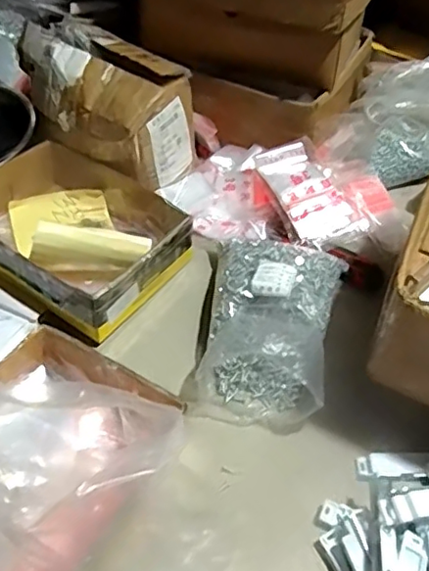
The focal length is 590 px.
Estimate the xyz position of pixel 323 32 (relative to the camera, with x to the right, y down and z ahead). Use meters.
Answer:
(0.134, -0.310, 0.699)

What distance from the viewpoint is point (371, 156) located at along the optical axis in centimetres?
82.1

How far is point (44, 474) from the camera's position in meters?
0.450

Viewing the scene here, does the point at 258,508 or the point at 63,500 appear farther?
the point at 258,508

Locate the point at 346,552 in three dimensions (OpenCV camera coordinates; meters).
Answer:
(0.110, 0.221, 0.511)

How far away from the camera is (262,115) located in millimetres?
840

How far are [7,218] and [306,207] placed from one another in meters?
0.381

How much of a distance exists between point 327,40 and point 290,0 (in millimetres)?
78

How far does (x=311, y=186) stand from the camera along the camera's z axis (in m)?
0.760

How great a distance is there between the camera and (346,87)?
0.867m

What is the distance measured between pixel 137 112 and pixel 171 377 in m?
0.313

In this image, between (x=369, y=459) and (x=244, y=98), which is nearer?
(x=369, y=459)

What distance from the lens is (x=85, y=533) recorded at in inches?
18.20

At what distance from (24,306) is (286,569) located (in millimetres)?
384

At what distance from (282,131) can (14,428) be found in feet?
1.869

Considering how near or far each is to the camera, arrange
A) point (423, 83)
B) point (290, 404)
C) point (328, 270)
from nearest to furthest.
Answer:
point (290, 404) → point (328, 270) → point (423, 83)

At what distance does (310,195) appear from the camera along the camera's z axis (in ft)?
2.476

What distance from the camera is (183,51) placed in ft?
2.645

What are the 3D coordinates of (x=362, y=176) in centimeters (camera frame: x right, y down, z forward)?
(21.0, -15.4, 82.1)

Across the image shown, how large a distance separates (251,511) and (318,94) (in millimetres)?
536

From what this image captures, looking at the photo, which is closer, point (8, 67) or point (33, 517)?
point (33, 517)

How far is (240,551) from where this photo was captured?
1.751 ft

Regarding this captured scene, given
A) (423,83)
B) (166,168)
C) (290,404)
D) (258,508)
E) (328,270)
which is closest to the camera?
(258,508)
